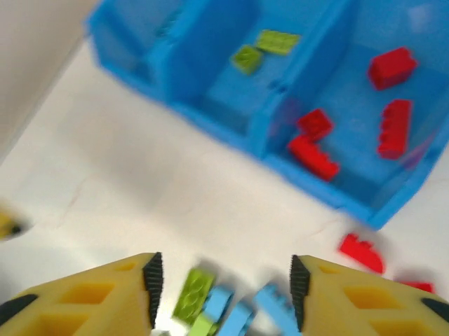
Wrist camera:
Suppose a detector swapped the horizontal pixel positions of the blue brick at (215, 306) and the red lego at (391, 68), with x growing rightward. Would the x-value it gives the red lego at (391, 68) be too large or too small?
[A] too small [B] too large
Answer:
A
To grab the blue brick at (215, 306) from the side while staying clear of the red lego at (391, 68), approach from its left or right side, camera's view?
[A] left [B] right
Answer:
A
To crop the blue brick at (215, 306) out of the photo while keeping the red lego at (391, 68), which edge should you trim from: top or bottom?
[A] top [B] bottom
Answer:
B
